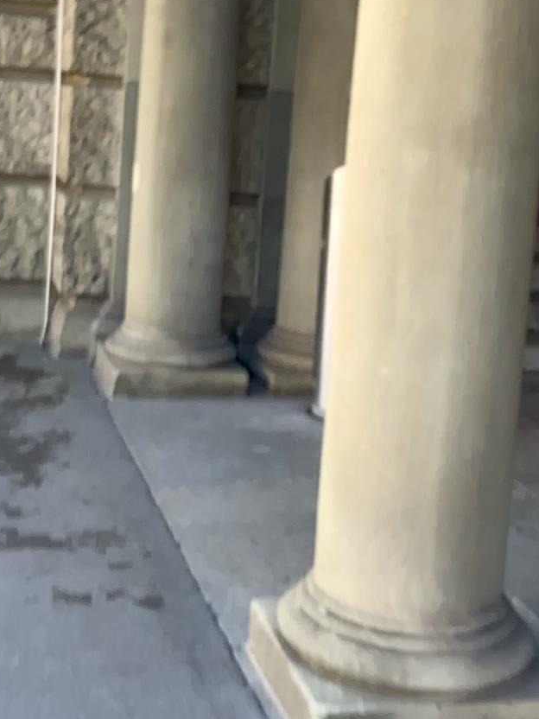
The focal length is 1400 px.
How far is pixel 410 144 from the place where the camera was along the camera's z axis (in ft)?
9.25

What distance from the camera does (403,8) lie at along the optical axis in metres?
2.79

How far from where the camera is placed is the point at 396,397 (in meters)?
2.92

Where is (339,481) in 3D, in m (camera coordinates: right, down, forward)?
(0.15, 0.26, 3.08)

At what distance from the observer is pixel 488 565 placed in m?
3.14

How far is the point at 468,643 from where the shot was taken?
3080 mm

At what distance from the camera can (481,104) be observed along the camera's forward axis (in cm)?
282

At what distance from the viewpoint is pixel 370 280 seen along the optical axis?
2.93 m

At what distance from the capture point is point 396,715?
3.00 meters

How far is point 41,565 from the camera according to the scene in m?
3.89
